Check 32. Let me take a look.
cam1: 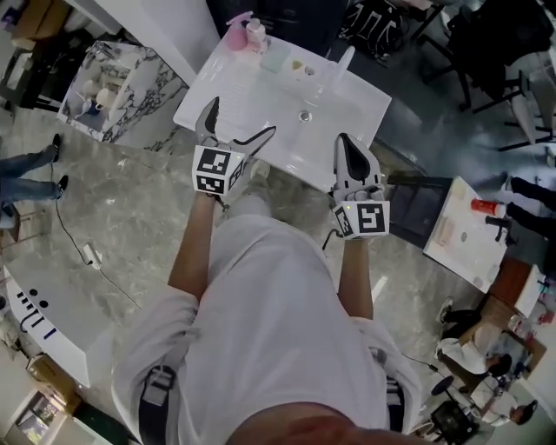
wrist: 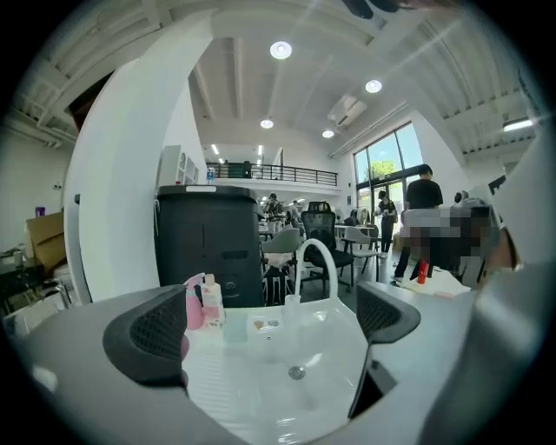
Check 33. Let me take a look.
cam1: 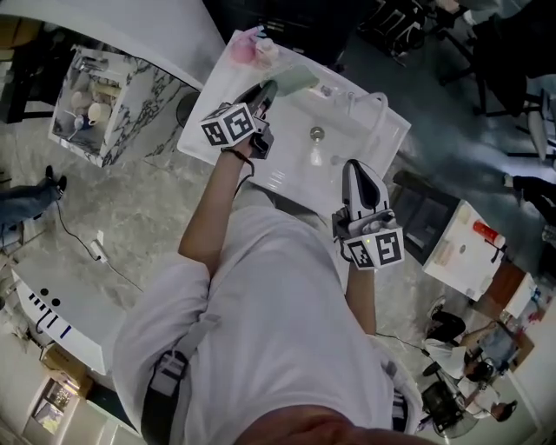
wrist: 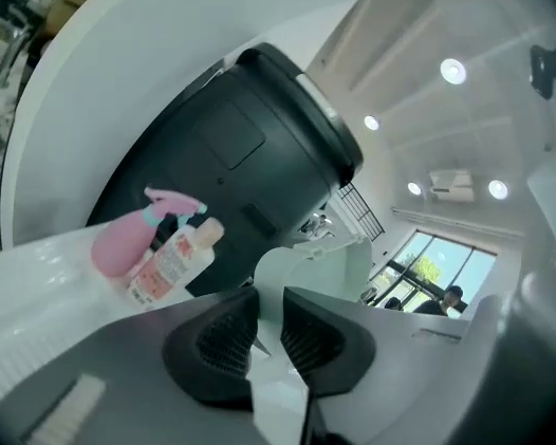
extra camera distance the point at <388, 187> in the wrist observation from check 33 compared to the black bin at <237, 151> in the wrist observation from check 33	16.2 feet
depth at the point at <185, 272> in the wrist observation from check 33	0.6 feet
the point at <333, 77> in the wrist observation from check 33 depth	12.6 feet
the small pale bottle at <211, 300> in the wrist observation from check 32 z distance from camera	1.2 feet
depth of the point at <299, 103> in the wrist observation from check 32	12.6 feet
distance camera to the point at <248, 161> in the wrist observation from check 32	18.1 feet
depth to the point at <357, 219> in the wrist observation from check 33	18.8 feet
